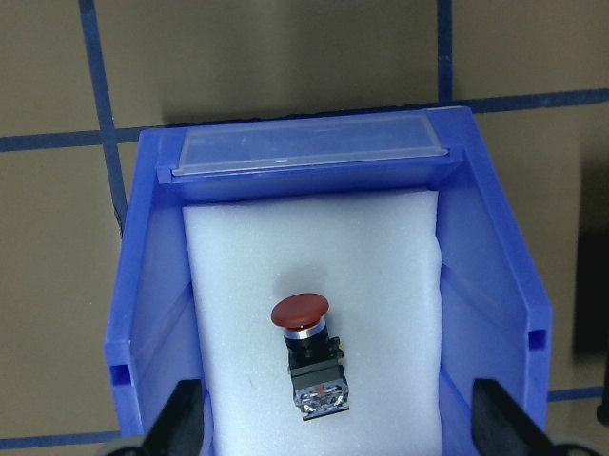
**The red-capped button — depth? Round it.**
28 centimeters

**Does the red-capped button appear on the left or right relative to the tool tip?**
left

